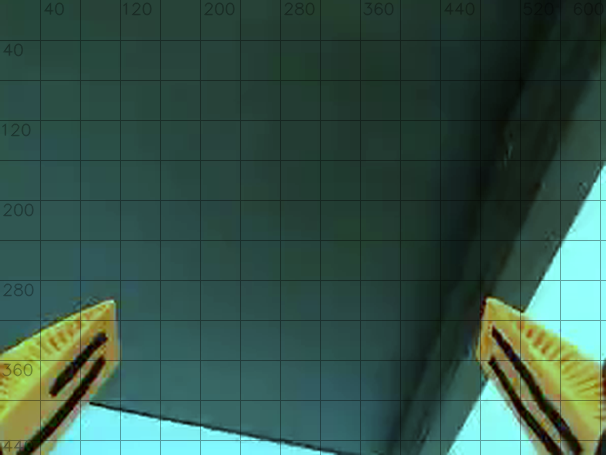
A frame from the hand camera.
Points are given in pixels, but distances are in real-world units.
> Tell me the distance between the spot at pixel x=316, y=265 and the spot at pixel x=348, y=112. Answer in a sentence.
The distance is about 21.2cm.
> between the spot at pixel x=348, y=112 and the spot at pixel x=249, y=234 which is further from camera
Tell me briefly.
Looks like the spot at pixel x=249, y=234.
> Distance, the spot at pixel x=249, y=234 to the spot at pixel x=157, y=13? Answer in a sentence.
It comes to 26.8cm.
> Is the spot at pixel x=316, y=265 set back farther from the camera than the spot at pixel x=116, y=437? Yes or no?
No.
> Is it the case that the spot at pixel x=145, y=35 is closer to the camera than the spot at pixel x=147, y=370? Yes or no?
Yes.
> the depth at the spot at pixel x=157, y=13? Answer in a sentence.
The depth is 42.4cm.
